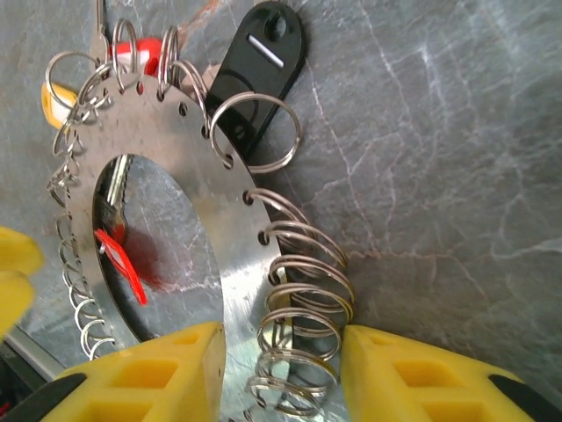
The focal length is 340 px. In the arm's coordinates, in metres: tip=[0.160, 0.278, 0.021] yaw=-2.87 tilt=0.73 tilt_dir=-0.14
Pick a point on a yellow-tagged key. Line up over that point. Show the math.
Yellow-tagged key: at (55, 113)
Where the gripper would land: (287, 336)
Error right in the picture ~ -0.155 m
Error up in the picture ~ 0.068 m
Picture right, in the arm's axes = (cos(yaw), sin(yaw)) = (cos(-2.87), sin(-2.87)) = (-0.963, -0.268)
Picture up, in the arm's axes = (-sin(yaw), cos(yaw)) = (0.268, -0.963)
Move = error right * picture right + error up * picture up = -0.155 * (-0.963, -0.268) + 0.068 * (0.268, -0.963) = (0.167, -0.024) m
New position = tip + move = (0.160, 0.278) + (0.167, -0.024) = (0.327, 0.254) m
Distance to move = sqrt(0.167**2 + (-0.024)**2) = 0.169 m
Lined up before the move (within 0.02 m)? 0.169 >= 0.02, so no
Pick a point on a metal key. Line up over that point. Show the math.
Metal key: at (100, 44)
Where the gripper would land: (287, 336)
Error right in the picture ~ -0.101 m
Error up in the picture ~ 0.093 m
Picture right, in the arm's axes = (cos(yaw), sin(yaw)) = (cos(-2.87), sin(-2.87)) = (-0.963, -0.268)
Picture up, in the arm's axes = (-sin(yaw), cos(yaw)) = (0.268, -0.963)
Move = error right * picture right + error up * picture up = -0.101 * (-0.963, -0.268) + 0.093 * (0.268, -0.963) = (0.122, -0.062) m
New position = tip + move = (0.160, 0.278) + (0.122, -0.062) = (0.282, 0.216) m
Distance to move = sqrt(0.122**2 + (-0.062)**2) = 0.137 m
Lined up before the move (within 0.02 m)? 0.137 >= 0.02, so no
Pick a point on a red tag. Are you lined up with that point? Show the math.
Red tag: at (116, 254)
Where the gripper would land: (287, 336)
Error right in the picture ~ -0.088 m
Error up in the picture ~ 0.007 m
Picture right, in the arm's axes = (cos(yaw), sin(yaw)) = (cos(-2.87), sin(-2.87)) = (-0.963, -0.268)
Picture up, in the arm's axes = (-sin(yaw), cos(yaw)) = (0.268, -0.963)
Move = error right * picture right + error up * picture up = -0.088 * (-0.963, -0.268) + 0.007 * (0.268, -0.963) = (0.087, 0.017) m
New position = tip + move = (0.160, 0.278) + (0.087, 0.017) = (0.247, 0.295) m
Distance to move = sqrt(0.087**2 + 0.017**2) = 0.089 m
Lined up (within 0.02 m)? 0.089 >= 0.02, so no
